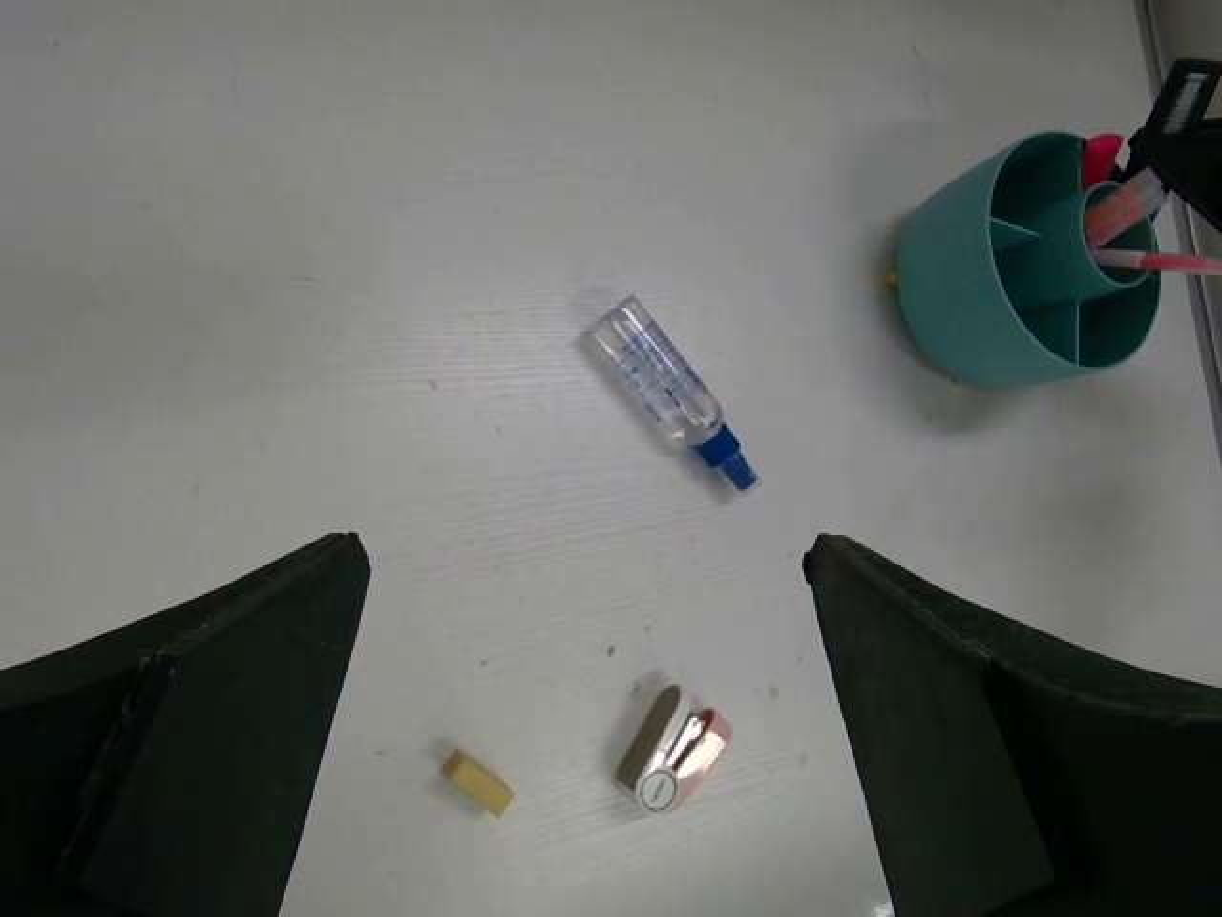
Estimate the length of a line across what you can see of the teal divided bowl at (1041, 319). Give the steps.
True span ≈ 13.5 cm
Edges: (970, 173), (1069, 375)
Span in pixels = sqrt((1069 - 970)^2 + (375 - 173)^2) = 225 px
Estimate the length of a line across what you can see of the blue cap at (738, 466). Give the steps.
True span ≈ 3.8 cm
Edges: (710, 438), (755, 483)
Span in pixels = sqrt((755 - 710)^2 + (483 - 438)^2) = 64 px
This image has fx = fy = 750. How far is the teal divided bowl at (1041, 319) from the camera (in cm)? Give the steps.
Distance = focal length * true span / span in pixels = 750 * 13.5 / 225 = 45.0 cm
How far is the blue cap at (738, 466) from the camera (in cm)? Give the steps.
Distance = focal length * true span / span in pixels = 750 * 3.8 / 64 = 44.5 cm
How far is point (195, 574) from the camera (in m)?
0.344
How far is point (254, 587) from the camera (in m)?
0.111
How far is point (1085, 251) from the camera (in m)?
0.420
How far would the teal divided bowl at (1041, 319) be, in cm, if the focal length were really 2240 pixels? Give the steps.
Distance = focal length * true span / span in pixels = 2240 * 13.5 / 225 = 134.4 cm
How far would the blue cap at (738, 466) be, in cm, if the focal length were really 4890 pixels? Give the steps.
Distance = focal length * true span / span in pixels = 4890 * 3.8 / 64 = 290.3 cm
